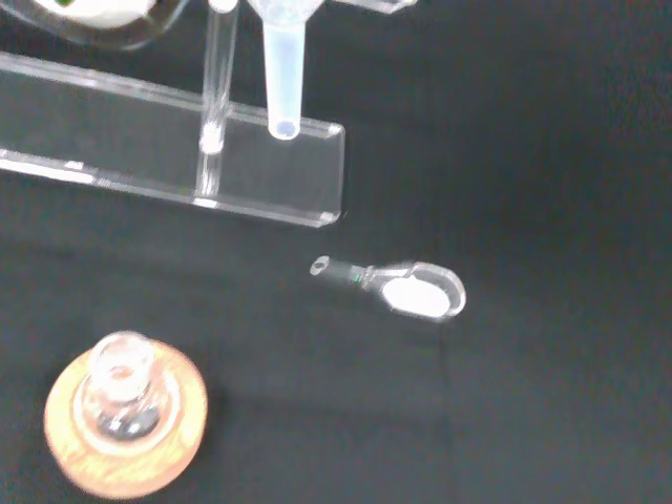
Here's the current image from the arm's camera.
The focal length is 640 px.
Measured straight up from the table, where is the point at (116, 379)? 3.3 in.
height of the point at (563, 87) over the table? 0.0 in.
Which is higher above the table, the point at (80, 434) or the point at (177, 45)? The point at (80, 434).
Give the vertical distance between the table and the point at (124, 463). 1.1 in.
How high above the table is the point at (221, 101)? 2.0 in.
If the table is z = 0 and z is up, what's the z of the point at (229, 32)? 4.5 in.
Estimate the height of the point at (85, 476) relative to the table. 1.1 in.
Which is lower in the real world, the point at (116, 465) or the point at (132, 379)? The point at (116, 465).
